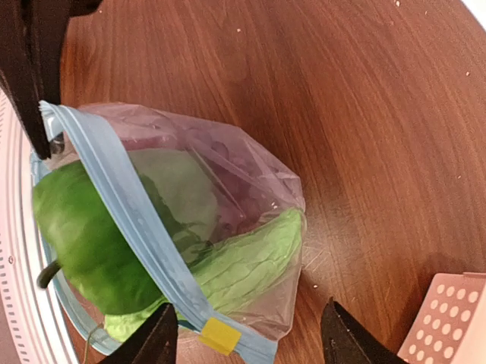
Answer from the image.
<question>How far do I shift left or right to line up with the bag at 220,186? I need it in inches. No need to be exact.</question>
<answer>left 1</answer>
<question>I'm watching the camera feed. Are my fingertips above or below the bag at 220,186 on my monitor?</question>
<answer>below</answer>
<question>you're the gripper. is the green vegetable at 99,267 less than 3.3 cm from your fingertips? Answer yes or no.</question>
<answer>no</answer>
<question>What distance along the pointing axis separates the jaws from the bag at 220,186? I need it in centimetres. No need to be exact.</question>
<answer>13</answer>
